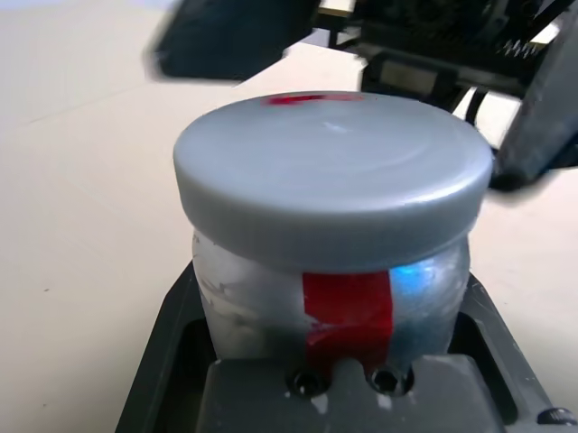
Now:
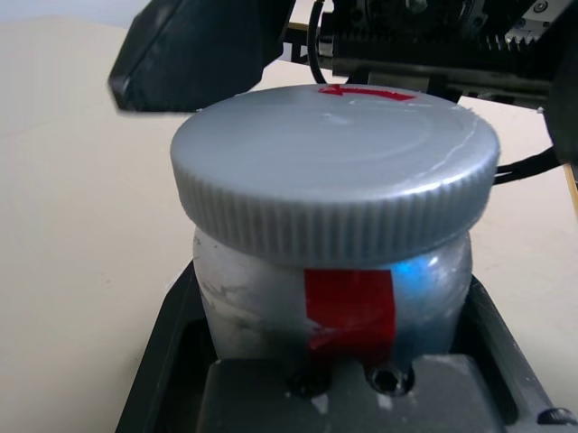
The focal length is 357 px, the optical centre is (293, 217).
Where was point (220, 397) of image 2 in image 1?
on the gripper
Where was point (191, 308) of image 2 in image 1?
on the gripper
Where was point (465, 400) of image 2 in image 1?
on the gripper
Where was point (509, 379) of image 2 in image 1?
on the gripper
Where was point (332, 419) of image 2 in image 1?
on the gripper
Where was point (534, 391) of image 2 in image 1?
on the gripper
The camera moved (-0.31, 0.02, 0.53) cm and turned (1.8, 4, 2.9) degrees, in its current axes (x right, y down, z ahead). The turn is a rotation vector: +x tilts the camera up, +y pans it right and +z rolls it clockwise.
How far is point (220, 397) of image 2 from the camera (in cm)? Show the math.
Same point in image 1: it moves with the camera, so can't triangulate
Depth ≈ 5.7 cm
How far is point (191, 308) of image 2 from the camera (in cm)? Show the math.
Same point in image 1: it moves with the camera, so can't triangulate
Depth ≈ 8.3 cm
